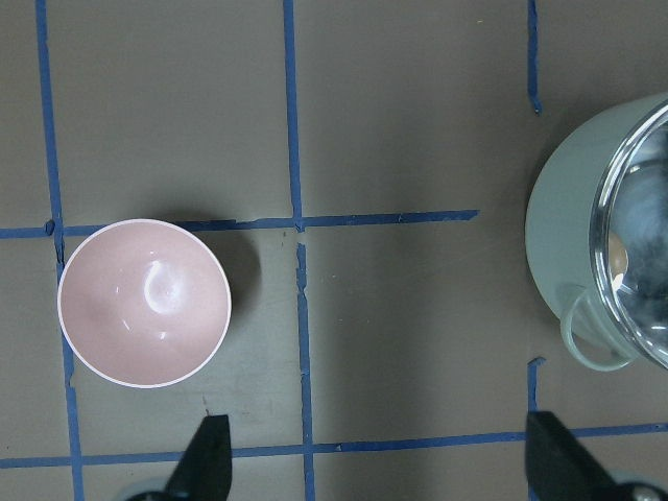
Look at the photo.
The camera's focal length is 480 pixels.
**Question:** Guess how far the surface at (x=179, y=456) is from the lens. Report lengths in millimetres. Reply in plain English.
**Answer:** The surface at (x=179, y=456) lies at roughly 499 millimetres from the camera.

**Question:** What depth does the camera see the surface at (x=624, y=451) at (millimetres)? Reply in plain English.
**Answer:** The surface at (x=624, y=451) appears at a camera distance of 520 millimetres.

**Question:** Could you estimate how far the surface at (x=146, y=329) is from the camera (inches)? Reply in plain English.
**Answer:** Looking through the camera, the surface at (x=146, y=329) is about 18.6 inches away.

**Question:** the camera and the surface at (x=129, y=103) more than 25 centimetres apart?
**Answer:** yep

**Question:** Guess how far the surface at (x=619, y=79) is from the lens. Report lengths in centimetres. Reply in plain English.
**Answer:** The surface at (x=619, y=79) sits 49.1 centimetres from the camera.

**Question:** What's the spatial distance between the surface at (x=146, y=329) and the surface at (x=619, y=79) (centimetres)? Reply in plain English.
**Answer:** The distance separating the surface at (x=146, y=329) and the surface at (x=619, y=79) is roughly 53.8 centimetres.

